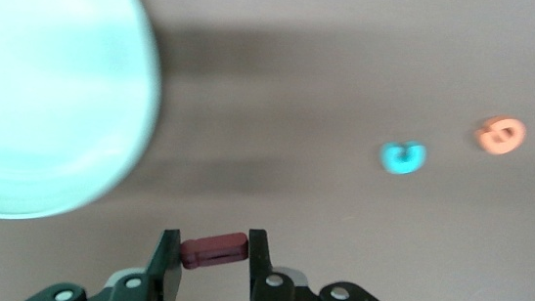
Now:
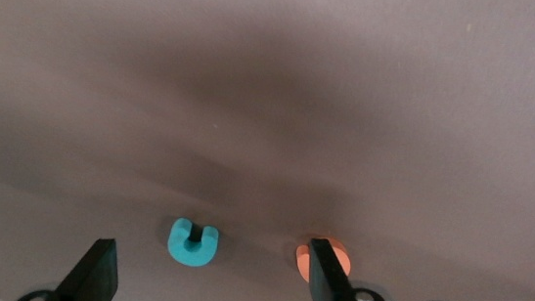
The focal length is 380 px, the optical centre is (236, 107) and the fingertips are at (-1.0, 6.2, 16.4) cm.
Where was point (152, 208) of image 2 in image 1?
[362, 145]
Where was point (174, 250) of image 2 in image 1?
[391, 167]
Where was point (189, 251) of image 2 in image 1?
[404, 161]
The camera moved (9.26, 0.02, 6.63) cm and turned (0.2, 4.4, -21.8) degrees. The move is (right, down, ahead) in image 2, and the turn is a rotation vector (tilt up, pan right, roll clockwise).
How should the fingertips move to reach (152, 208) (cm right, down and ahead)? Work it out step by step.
Match in image 1: (362, 145)
Lens distortion: small
Corrected for the turn = (362, 145) rotated by (-0.2, -4.4, 21.8) degrees = (308, 183)
Parallax in x = 308 - 152 = 156 px
Pixels from centre = 308 - 236 = 72 px
Depth = (focal length * move right - pixels from centre * move ahead) / parallax = (380 * 9.26 - 72 * 6.63) / 156 = (3518.8 - 477.36) / 156 = 3041.44 / 156 = 19.5 cm
Right of the camera = (x - centre x) * depth / focal length = (152 - 236) * 19.5 / 380 = -4.3 cm
Down from the camera = (y - centre y) * depth / focal length = (208 - 107) * 19.5 / 380 = 5.2 cm
From the fingertips = (right, down, depth) - fingertips = (-4.3, 5.2, 19.5) - (-1.0, 6.2, 16.4) = (-3.3, -1.0, 3.1) cm
Between the fingers? no
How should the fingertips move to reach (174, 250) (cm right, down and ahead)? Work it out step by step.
Match in image 1: (391, 167)
Lens distortion: small
Corrected for the turn = (391, 167) rotated by (-0.2, -4.4, 21.8) degrees = (326, 213)
Parallax in x = 326 - 174 = 152 px
Pixels from centre = 326 - 236 = 90 px
Depth = (focal length * move right - pixels from centre * move ahead) / parallax = (380 * 9.26 - 90 * 6.63) / 152 = (3518.8 - 596.7) / 152 = 2922.1 / 152 = 19.2 cm
Right of the camera = (x - centre x) * depth / focal length = (174 - 236) * 19.2 / 380 = -3.1 cm
Down from the camera = (y - centre y) * depth / focal length = (250 - 107) * 19.2 / 380 = 7.2 cm
From the fingertips = (right, down, depth) - fingertips = (-3.1, 7.2, 19.2) - (-1.0, 6.2, 16.4) = (-2.1, 1.0, 2.8) cm
Between the fingers? no
